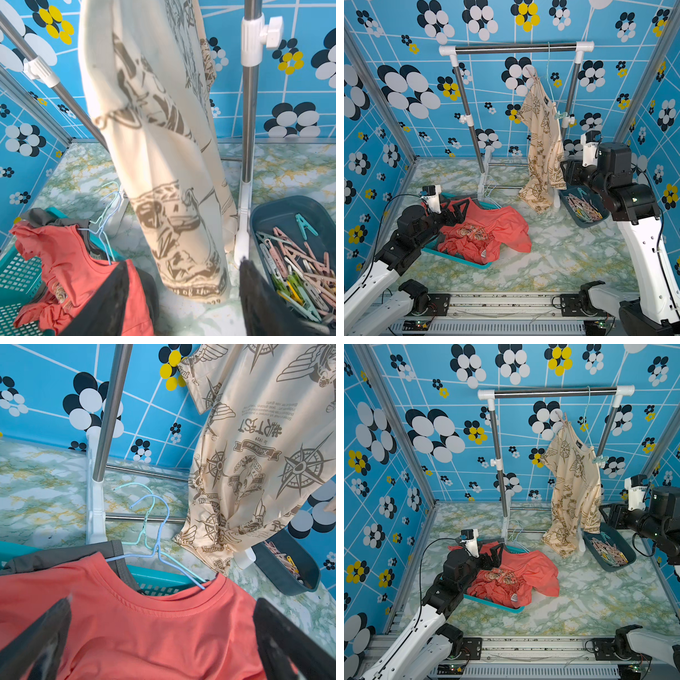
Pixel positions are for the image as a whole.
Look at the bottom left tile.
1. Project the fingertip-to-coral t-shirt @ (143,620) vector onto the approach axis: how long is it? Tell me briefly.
About 3.2 in along the axis.
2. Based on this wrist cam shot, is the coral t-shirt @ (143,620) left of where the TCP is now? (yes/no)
Yes
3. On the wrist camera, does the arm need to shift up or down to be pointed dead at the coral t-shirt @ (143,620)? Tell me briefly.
Down.
